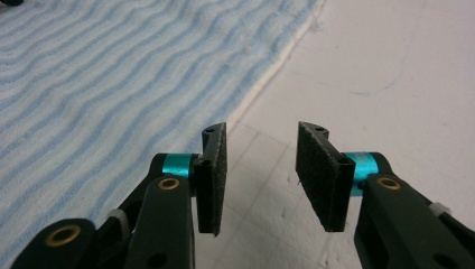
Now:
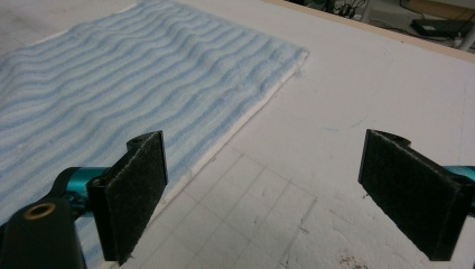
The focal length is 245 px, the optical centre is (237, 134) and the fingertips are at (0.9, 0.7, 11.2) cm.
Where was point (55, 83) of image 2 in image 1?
[23, 61]
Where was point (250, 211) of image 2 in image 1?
[275, 202]
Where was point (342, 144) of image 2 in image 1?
[376, 110]
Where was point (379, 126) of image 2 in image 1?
[417, 85]
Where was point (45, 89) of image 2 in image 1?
[12, 69]
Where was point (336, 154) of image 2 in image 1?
[370, 123]
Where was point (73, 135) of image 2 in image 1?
[52, 125]
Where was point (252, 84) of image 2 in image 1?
[262, 45]
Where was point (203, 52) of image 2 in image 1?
[198, 8]
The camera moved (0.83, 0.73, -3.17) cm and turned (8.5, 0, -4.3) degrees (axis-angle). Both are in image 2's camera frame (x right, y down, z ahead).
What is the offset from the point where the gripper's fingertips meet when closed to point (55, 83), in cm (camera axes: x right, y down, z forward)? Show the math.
Match in image 1: (23, 61)
Lens distortion: small
With the camera's turn undone = (23, 61) rotated by (-8.5, 0, 4.3) degrees = (35, 84)
Disparity in x = 35 - 55 = -20 px
Pixels from centre = 35 - 237 = -202 px
Depth = (focal length * move right - pixels from centre * move ahead) / disparity = (245 * 0.83 - (-202) * (-3.17)) / (-20) = (203.35 - 640.34) / (-20) = -436.99 / (-20) = 21.8 cm
Right of the camera ~ -16.4 cm
Down from the camera ~ -4.6 cm
From the fingertips = (right, down, depth) - fingertips = (-16.4, -4.6, 21.8) - (0.9, 0.7, 11.2) = (-17.3, -5.3, 10.6) cm
Between the fingers? no
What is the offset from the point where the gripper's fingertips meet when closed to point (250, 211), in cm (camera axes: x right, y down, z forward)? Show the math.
Match in image 1: (275, 202)
Lens distortion: small
With the camera's turn undone = (275, 202) rotated by (-8.5, 0, 4.3) degrees = (270, 246)
Disparity in y = 246 - 211 = 35 px
Pixels from centre = 246 - 134 = 112 px
Depth = (focal length * move down - pixels from centre * move ahead) / disparity = (245 * 0.73 - 112 * (-3.17)) / 35 = (178.85 - (-355.04)) / 35 = 533.89 / 35 = 15.3 cm
Right of the camera = (x - centre x) * depth / focal length = (250 - 237) * 15.3 / 245 = 0.8 cm
Down from the camera = (y - centre y) * depth / focal length = (211 - 134) * 15.3 / 245 = 4.8 cm
From the fingertips = (right, down, depth) - fingertips = (0.8, 4.8, 15.3) - (0.9, 0.7, 11.2) = (-0.1, 4.1, 4.1) cm
Between the fingers? no
